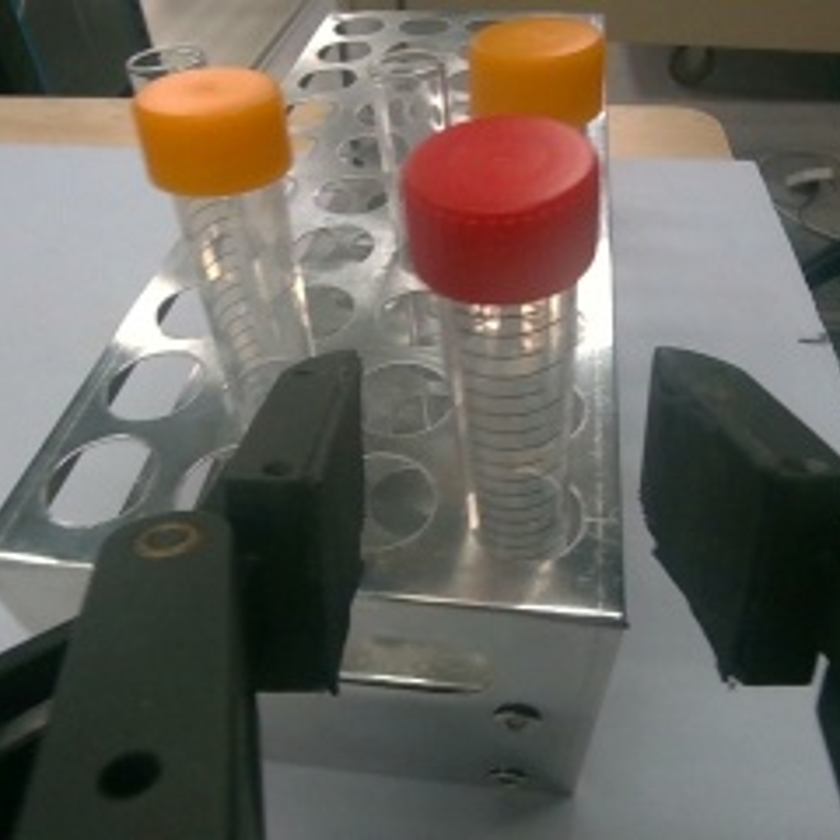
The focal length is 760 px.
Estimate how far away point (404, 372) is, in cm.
14.5
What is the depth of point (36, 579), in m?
0.121
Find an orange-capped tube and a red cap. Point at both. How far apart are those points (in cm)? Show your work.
Orange-capped tube: pixel (537, 57), depth ≈ 11.0 cm
Red cap: pixel (498, 183), depth ≈ 6.5 cm
Offset across the image ≈ 3.3 cm
Depth offset = 11.0 − 6.5 = 4.5 cm
Total distance = √(offset across the image² + depth offset²) = √(3.3² + 4.5²) = 5.6 cm
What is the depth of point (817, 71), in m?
2.069
